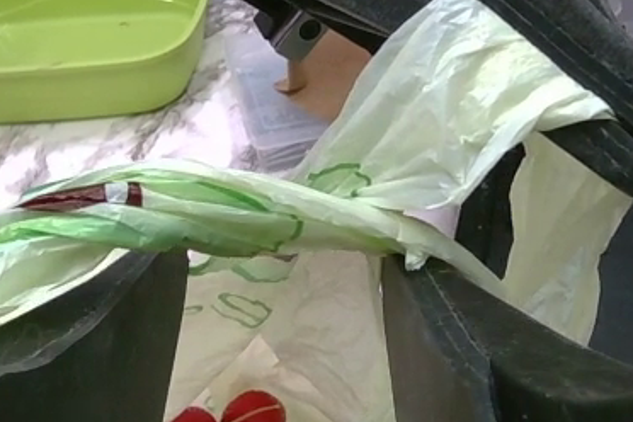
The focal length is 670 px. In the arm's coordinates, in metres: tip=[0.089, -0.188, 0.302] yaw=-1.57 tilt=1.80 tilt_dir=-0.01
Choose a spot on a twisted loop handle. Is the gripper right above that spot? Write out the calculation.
Twisted loop handle: pixel (193, 210)
Going straight down, the gripper lands at: (287, 246)
Error right in the image: about -0.014 m
Error up in the image: about -0.017 m (measured in the arm's xy plane; from this camera angle, the point appears above the landing spot)
Image right, in the arm's axes = (cos(yaw), sin(yaw)) = (cos(-1.57), sin(-1.57)) = (0.001, -1.000)
Image up, in the arm's axes = (-sin(yaw), cos(yaw)) = (1.000, 0.001)
Move = error right * image right + error up * image up = -0.014 * (0.001, -1.000) + (-0.017) * (1.000, 0.001) = (-0.017, 0.014) m
Target = tip + move = (0.089, -0.188) + (-0.017, 0.014) = (0.072, -0.174) m
Length of the move = sqrt((-0.017)^2 + 0.014^2) = 0.022 m
Lined up (within 0.02 m)? 0.022 >= 0.02, so no
